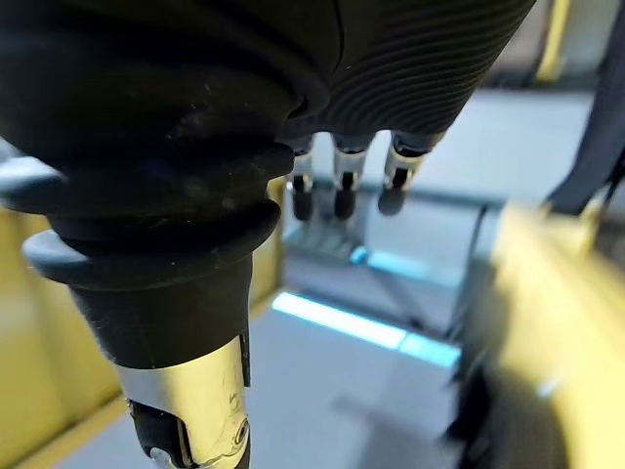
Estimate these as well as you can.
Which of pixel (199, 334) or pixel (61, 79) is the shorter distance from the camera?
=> pixel (61, 79)
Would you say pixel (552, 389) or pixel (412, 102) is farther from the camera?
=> pixel (552, 389)
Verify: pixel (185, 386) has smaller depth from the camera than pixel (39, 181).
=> nope
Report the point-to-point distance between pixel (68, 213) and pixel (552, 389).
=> 358 mm
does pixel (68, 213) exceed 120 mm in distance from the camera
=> nope
